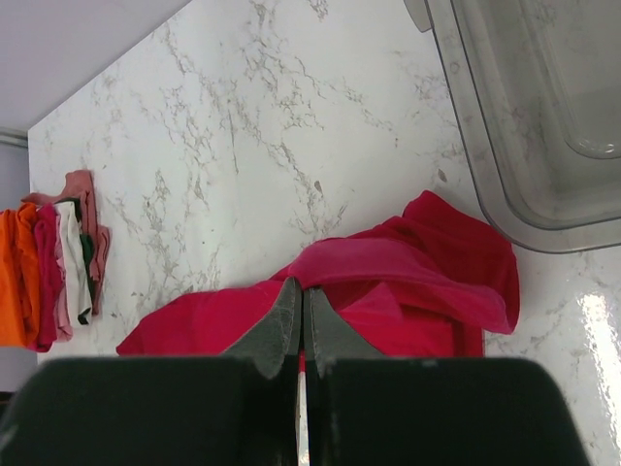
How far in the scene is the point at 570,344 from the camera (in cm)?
27.9

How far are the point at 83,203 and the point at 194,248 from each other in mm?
268

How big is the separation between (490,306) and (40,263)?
0.637 metres

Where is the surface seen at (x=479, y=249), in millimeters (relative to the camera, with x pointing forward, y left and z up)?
(304, -138, -13)

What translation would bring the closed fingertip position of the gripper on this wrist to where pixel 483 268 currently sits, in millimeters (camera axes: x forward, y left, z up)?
(152, -141, -7)

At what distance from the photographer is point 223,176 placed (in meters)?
0.482

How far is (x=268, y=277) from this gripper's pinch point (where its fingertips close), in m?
0.292

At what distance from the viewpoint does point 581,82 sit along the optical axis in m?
0.280

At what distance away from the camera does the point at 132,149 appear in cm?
59.6

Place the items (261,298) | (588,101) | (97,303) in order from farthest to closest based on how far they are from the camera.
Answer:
1. (97,303)
2. (261,298)
3. (588,101)

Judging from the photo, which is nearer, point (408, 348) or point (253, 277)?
point (408, 348)

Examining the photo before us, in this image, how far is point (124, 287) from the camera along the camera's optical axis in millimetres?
592

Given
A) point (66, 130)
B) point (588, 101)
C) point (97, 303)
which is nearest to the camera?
point (588, 101)

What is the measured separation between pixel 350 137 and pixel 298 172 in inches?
2.78

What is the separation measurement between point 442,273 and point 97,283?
558 mm

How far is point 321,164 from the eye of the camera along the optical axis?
0.403 meters

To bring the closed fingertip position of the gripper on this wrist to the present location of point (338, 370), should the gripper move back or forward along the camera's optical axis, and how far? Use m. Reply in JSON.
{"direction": "back", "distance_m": 0.114}

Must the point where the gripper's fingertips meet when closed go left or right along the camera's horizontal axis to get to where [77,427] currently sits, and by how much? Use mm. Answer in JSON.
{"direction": "left", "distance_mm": 17}

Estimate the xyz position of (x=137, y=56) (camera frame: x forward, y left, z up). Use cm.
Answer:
(59.9, 27.3, 28.2)

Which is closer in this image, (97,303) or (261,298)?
(261,298)

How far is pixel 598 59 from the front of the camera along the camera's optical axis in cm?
27.6

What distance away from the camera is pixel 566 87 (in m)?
0.285

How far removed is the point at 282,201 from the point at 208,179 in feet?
0.422

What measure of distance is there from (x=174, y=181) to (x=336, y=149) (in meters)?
0.261

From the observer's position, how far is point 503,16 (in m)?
0.312

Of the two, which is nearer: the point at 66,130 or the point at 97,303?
the point at 97,303

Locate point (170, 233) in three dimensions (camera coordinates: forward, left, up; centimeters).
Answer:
(53.6, 19.6, 0.1)
